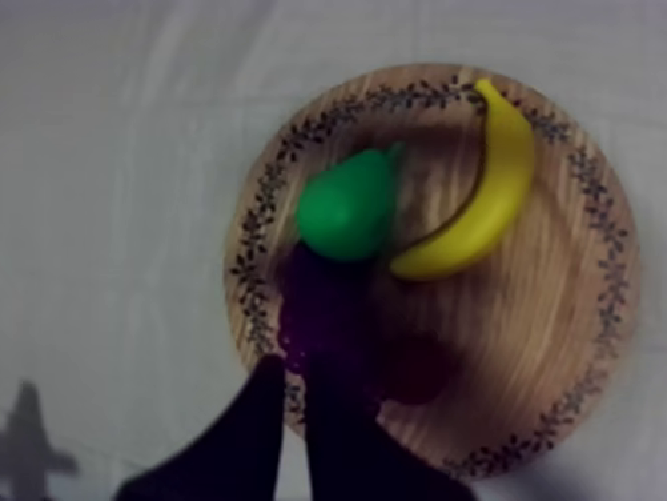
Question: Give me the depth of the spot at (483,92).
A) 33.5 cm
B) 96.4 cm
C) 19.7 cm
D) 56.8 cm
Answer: A) 33.5 cm

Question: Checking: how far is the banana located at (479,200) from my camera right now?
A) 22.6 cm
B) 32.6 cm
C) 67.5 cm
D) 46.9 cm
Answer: B) 32.6 cm

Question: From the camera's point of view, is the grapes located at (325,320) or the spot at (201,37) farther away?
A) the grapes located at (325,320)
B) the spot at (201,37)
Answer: B) the spot at (201,37)

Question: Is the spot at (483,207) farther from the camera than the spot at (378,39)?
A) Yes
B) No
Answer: B) No

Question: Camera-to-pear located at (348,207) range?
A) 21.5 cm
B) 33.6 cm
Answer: B) 33.6 cm

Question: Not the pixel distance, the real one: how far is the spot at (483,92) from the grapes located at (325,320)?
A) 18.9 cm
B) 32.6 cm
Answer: A) 18.9 cm

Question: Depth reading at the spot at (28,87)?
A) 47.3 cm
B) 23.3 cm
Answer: A) 47.3 cm

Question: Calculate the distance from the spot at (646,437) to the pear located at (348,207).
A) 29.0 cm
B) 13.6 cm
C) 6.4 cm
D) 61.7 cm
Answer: A) 29.0 cm

